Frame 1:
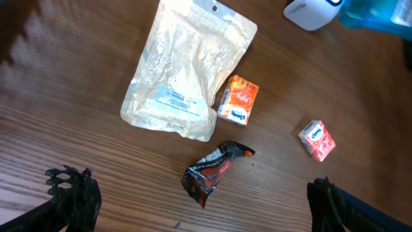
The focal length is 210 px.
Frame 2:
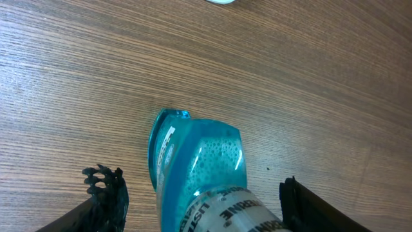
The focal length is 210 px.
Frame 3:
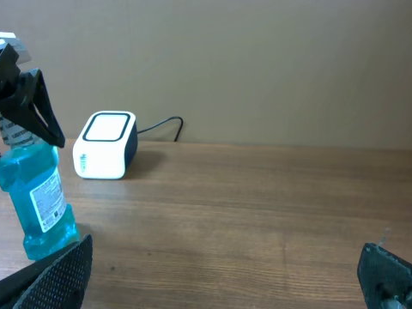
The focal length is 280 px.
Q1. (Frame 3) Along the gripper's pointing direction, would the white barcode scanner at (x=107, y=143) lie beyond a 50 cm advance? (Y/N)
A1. N.

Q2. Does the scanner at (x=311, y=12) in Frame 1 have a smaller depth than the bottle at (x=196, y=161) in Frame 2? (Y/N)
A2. N.

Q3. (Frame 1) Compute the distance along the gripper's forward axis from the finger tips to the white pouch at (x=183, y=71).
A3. Around 24.1 cm.

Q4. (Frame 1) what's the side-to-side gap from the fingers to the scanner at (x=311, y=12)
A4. Right 19.5 cm.

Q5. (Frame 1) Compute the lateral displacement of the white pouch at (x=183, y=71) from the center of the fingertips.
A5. Left 3.4 cm.

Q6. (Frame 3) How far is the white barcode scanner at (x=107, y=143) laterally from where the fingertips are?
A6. Left 20.2 cm.

